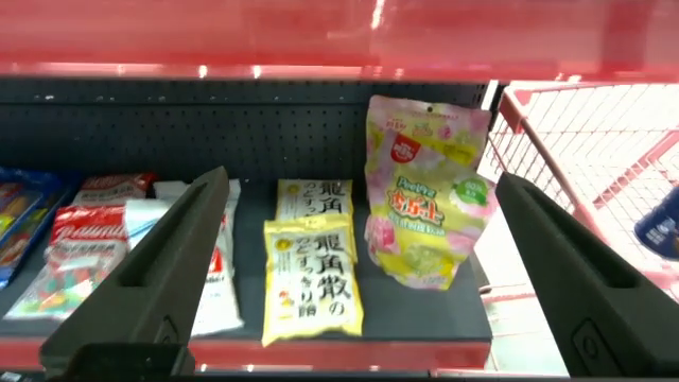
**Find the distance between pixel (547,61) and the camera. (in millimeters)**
155 millimeters.

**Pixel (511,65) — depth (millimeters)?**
155 millimeters.

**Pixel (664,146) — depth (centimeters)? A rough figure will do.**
58 centimeters.

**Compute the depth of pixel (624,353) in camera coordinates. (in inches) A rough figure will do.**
3 inches.

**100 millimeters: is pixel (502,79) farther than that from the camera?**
Yes.

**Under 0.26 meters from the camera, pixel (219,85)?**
No.

